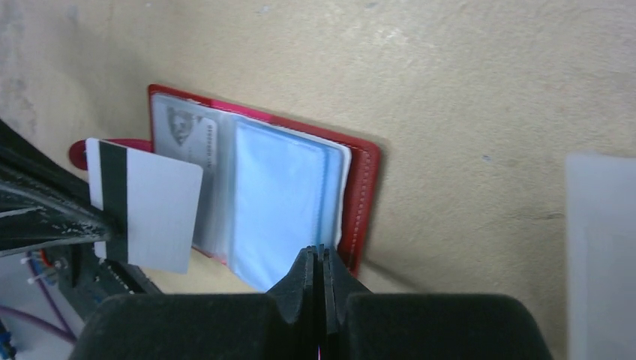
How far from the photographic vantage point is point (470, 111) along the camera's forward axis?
0.373 ft

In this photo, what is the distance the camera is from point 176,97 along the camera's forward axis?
0.188 m

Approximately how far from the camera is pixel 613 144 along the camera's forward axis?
9.5 centimetres

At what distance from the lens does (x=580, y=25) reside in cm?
9.3

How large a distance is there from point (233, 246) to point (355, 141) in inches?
3.92

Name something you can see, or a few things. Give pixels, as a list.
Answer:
- bluish clear sleeve [277, 202]

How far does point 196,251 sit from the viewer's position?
229mm

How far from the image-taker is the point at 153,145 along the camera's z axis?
20.9cm

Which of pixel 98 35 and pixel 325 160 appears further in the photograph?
pixel 98 35

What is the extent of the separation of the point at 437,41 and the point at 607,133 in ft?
0.195

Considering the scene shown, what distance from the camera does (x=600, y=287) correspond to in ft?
0.347

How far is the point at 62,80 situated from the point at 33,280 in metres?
0.323

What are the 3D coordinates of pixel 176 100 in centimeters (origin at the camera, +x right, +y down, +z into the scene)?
(-8.5, -4.8, 18.7)

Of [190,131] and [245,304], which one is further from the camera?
[190,131]

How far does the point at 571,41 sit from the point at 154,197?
0.186 metres

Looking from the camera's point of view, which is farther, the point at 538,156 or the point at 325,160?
the point at 325,160

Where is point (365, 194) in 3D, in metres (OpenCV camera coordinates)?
(0.018, 0.004, 0.140)

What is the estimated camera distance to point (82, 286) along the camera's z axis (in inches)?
14.09
